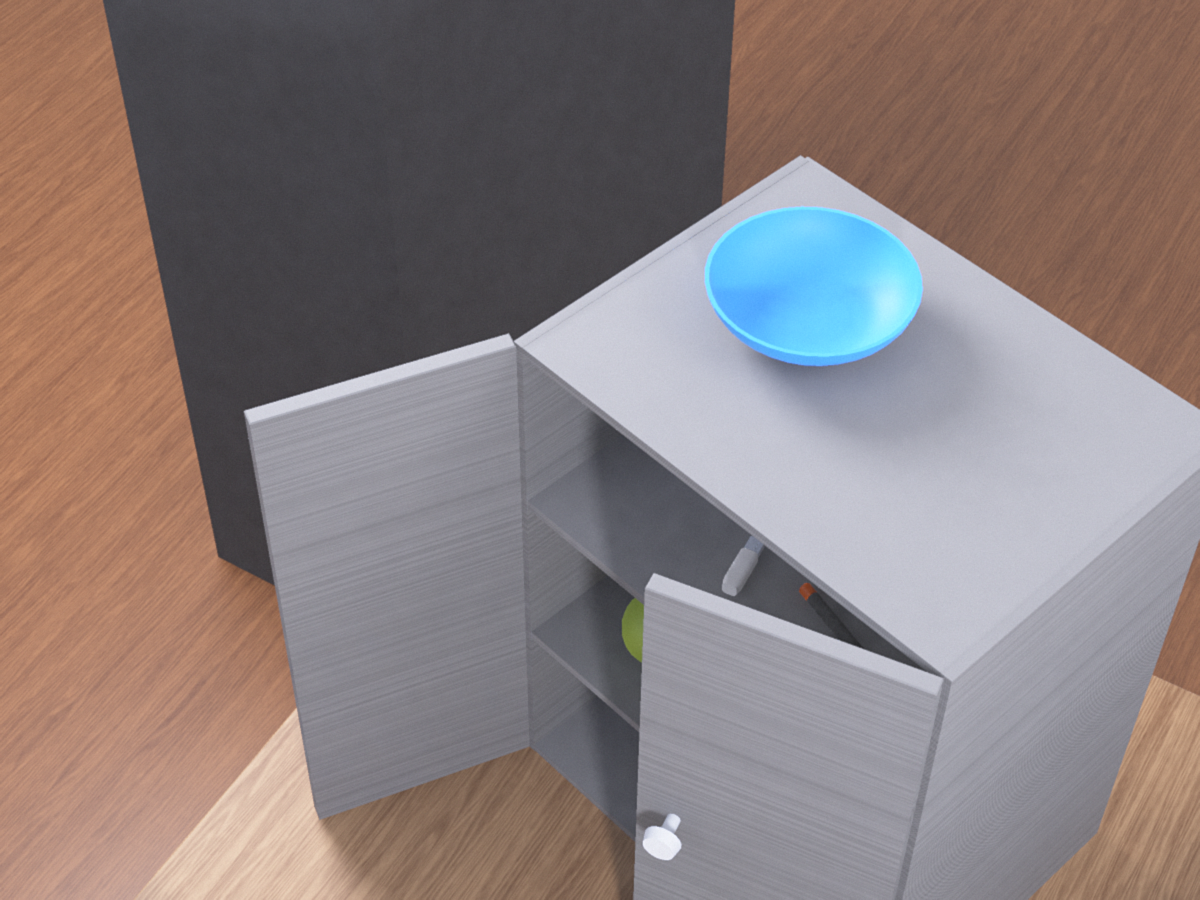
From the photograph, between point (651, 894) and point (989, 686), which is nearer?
point (989, 686)

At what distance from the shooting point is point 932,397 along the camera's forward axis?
1.413m

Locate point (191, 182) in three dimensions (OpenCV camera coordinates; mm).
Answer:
(-486, -319, 2463)

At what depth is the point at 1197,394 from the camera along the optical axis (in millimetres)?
3300

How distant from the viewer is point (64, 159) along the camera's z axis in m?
3.667

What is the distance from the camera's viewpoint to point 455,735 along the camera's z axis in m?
1.755

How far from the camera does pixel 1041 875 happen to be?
1.706 metres

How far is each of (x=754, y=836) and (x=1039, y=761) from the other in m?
0.221

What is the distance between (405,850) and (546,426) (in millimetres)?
438

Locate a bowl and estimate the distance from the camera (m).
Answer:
[813, 285], 1.481 m

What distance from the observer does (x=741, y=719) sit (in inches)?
53.39

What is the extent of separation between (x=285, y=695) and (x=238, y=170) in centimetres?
83.6

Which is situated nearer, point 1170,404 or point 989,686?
point 989,686

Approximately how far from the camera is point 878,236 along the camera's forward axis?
58.03 inches

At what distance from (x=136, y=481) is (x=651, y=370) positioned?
6.199 feet

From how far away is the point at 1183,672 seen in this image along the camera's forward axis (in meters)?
2.935

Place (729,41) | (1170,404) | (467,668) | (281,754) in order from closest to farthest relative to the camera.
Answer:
(1170,404), (467,668), (281,754), (729,41)

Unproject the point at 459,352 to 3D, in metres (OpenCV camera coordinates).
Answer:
(-0.098, -0.068, 1.439)
